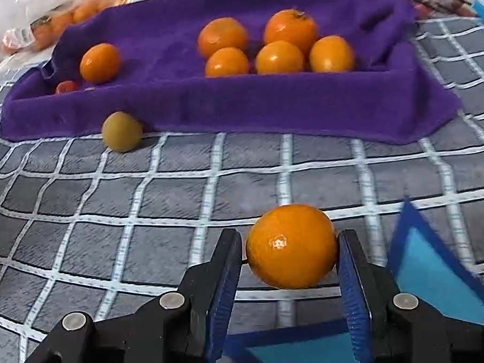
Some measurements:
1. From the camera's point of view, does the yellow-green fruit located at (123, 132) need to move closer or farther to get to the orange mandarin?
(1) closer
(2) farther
(1) closer
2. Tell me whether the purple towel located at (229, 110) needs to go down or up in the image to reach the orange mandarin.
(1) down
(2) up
(1) down
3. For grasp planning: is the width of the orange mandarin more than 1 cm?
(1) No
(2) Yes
(2) Yes
